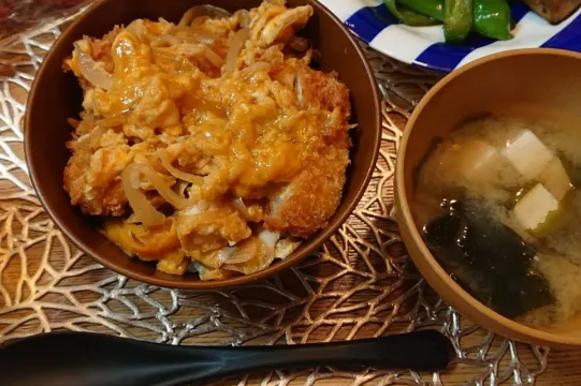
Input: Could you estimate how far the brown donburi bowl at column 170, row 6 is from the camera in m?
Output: 0.324 m
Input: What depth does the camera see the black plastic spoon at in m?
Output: 0.288 m
